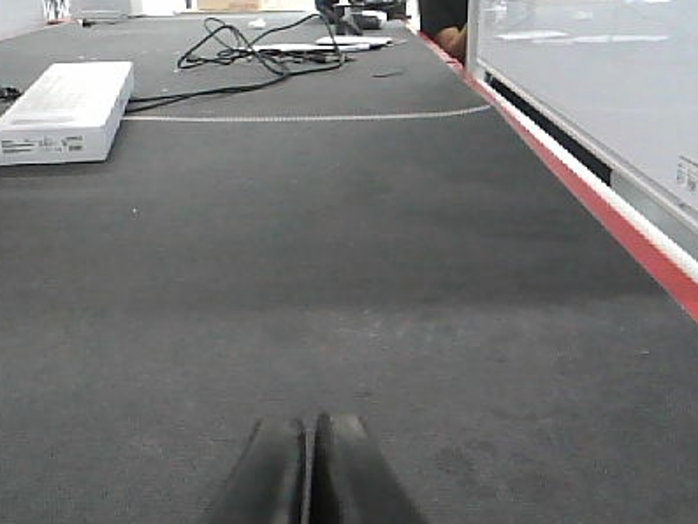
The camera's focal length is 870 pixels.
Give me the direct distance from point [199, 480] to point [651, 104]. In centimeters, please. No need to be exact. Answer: 60cm.
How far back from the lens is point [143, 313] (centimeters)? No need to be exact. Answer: 63cm.
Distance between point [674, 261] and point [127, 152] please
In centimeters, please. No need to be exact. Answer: 70cm.
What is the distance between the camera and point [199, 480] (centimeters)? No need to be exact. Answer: 44cm.
